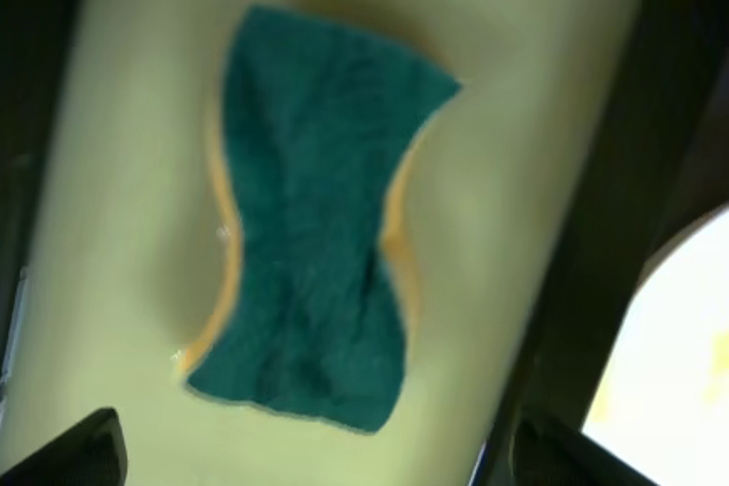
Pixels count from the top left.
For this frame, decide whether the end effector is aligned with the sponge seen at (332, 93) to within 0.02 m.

No.

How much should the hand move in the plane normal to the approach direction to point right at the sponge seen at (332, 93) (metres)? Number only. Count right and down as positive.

0.004, -0.043

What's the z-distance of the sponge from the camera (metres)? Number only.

0.151

